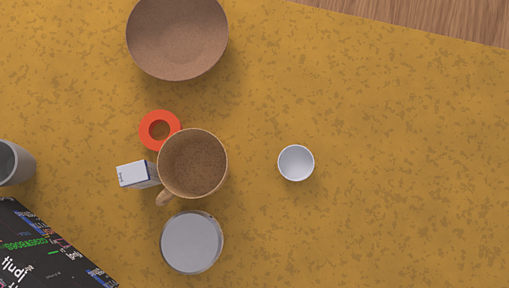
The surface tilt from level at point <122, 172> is 0 deg.
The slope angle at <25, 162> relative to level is 83 deg.
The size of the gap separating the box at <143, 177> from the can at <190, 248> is 2.0 inches.
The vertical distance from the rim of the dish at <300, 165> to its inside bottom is 0.6 inches.
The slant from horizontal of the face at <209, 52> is 26 deg.
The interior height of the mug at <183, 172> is 2.8 inches.
